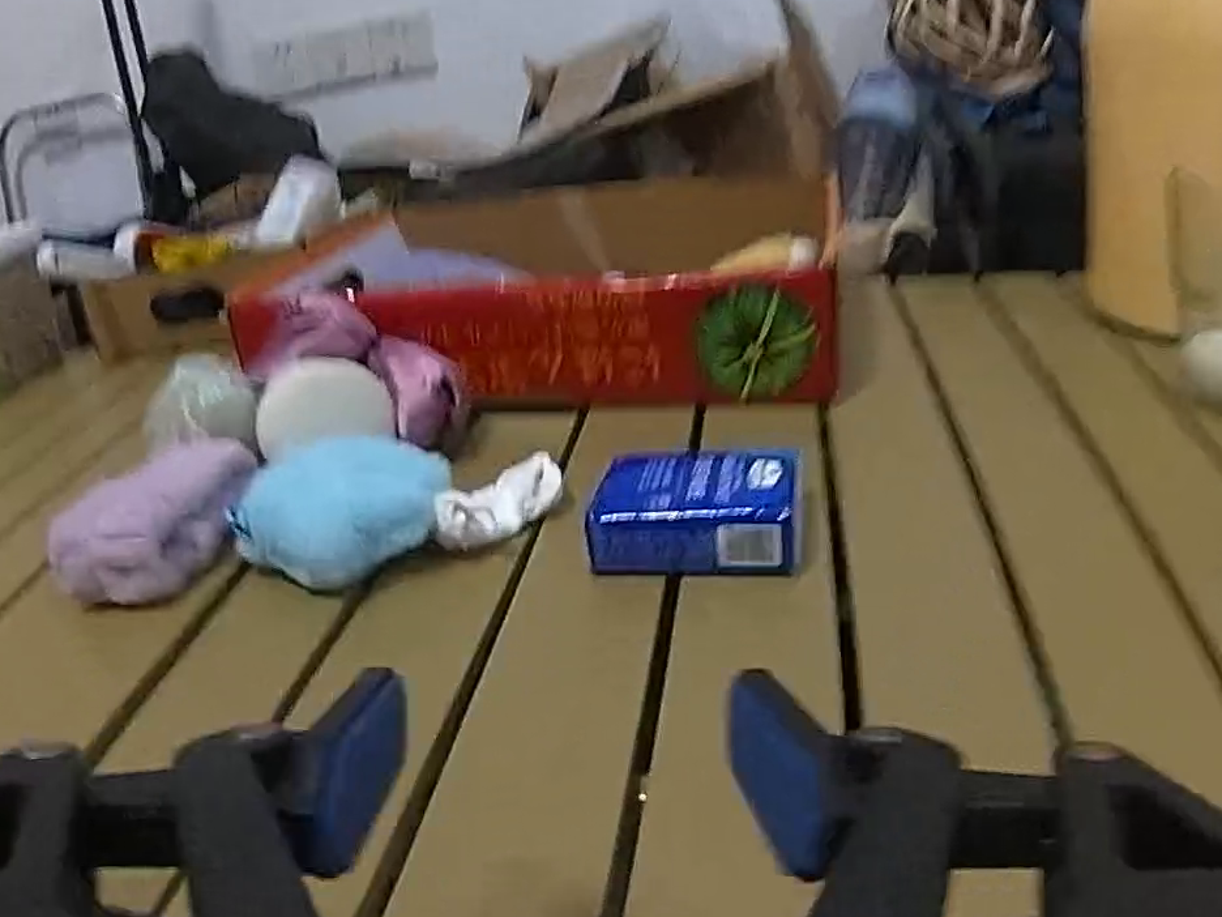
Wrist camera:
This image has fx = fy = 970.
Seen from in front of a backlit sign showing this photo, does the small white sock at (500, 502) appear to the left or right of the blue rectangular packet at (692, 512)?
=> Left
Suppose the small white sock at (500, 502) was accidentally set down in the blue rectangular packet at (692, 512)'s spot. To return it, should it go right or left in this view?
=> Left
If this photo were printed across a two-page spread, which page would the pink crumpled cloth at (422, 384) be on, left or right?
=> Left
